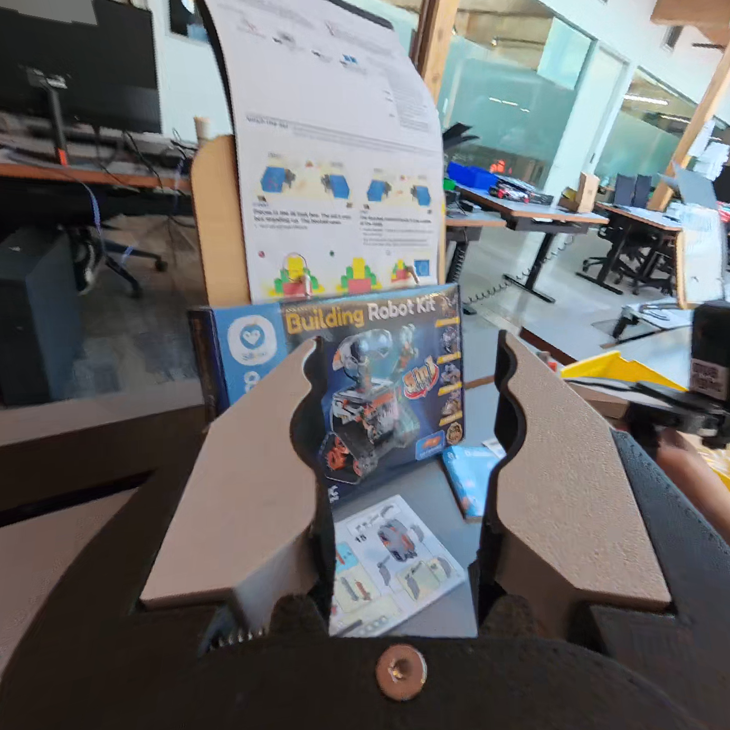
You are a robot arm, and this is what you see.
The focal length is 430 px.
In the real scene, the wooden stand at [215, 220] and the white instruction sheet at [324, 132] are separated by 159 millimeters, point to point.
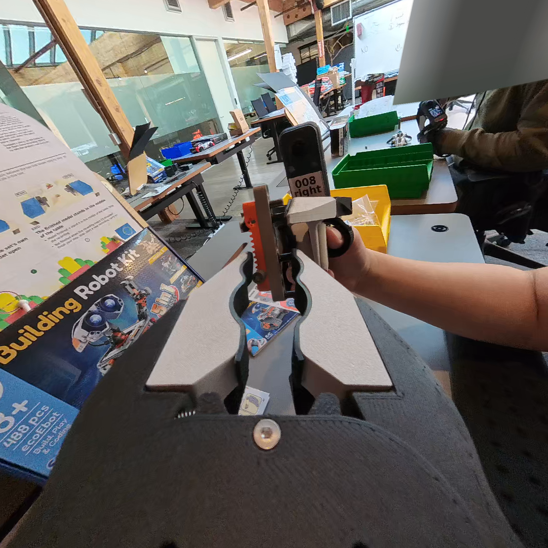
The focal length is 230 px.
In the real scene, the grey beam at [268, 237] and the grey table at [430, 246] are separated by 530 millimeters, point to point.
